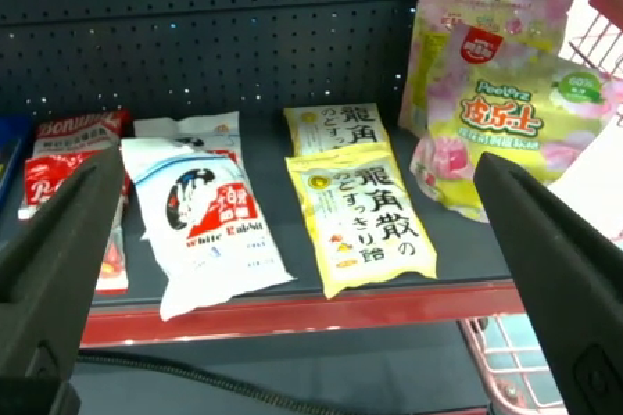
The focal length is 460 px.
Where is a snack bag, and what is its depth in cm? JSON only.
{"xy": [372, 244], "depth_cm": 46.4}
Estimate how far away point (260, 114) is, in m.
0.623
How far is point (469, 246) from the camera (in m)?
0.490
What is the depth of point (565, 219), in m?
0.099
